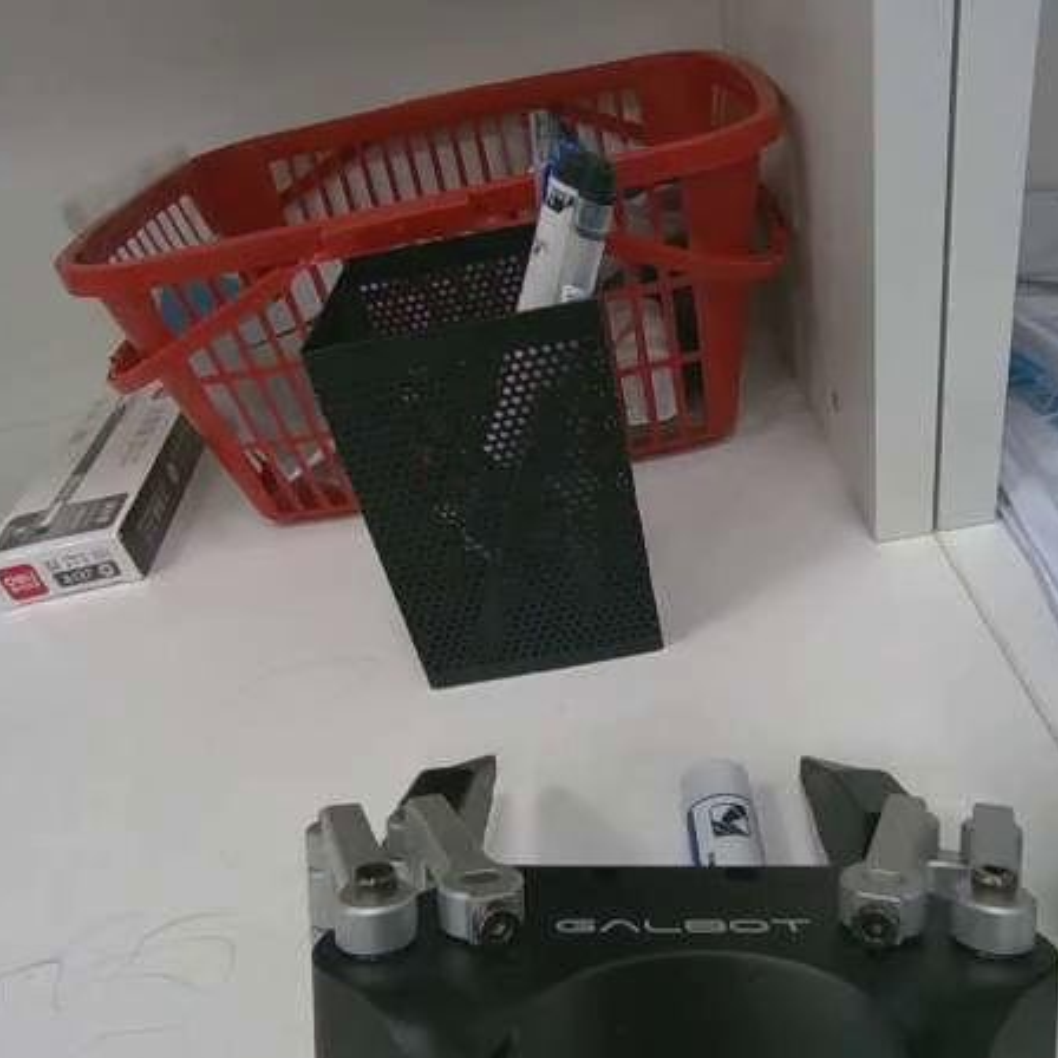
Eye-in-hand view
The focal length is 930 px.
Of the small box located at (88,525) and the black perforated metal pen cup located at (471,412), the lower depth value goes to the black perforated metal pen cup.
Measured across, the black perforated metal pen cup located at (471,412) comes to 0.070 metres.
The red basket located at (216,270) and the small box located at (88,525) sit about 0.131 metres from each other.
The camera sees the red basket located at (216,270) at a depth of 0.285 metres.
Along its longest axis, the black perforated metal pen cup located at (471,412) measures 0.128 metres.
